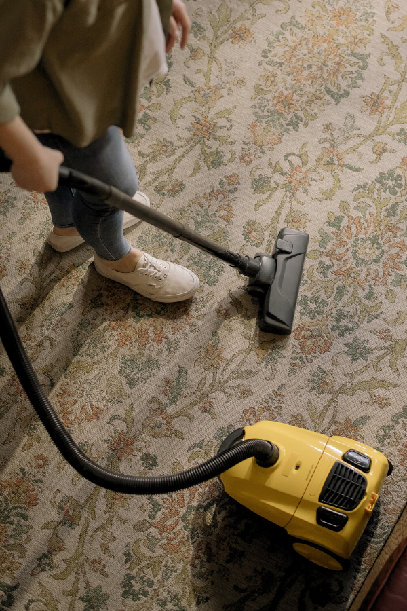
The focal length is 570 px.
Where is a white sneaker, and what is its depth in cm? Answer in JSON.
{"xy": [154, 278], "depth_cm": 139.0}
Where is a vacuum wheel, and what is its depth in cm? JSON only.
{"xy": [320, 555], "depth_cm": 119.2}
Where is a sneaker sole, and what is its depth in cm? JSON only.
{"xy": [148, 294], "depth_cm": 142.4}
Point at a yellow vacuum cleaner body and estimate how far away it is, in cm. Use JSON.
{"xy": [311, 489], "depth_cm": 114.8}
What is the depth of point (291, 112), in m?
1.573
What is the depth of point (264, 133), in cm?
155.8
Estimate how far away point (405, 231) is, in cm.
150.4
